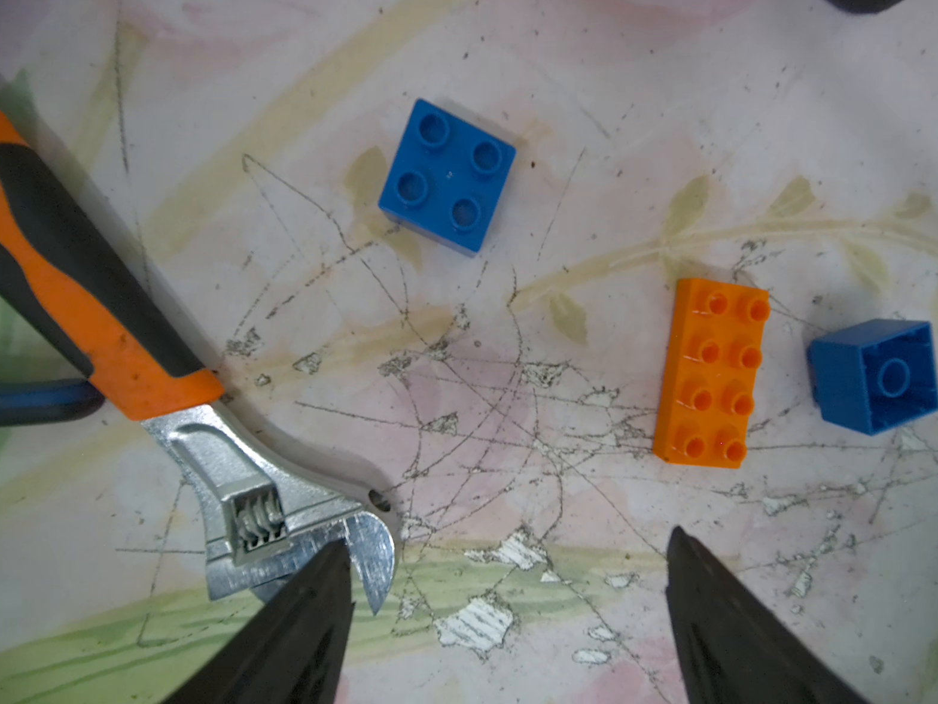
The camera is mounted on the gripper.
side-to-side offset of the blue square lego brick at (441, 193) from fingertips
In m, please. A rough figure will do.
left: 0.02
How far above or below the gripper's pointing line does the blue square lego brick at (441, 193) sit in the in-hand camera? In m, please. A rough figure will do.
up: 0.07
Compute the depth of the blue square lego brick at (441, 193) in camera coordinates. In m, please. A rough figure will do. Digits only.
0.12
